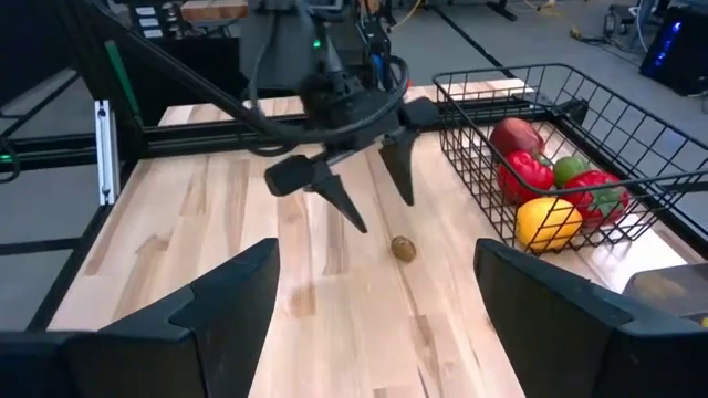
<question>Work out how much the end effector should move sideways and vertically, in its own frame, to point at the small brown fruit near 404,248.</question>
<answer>Right: 4.8 centimeters and down: 14.7 centimeters</answer>
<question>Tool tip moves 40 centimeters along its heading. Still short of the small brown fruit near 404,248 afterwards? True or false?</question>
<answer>False</answer>
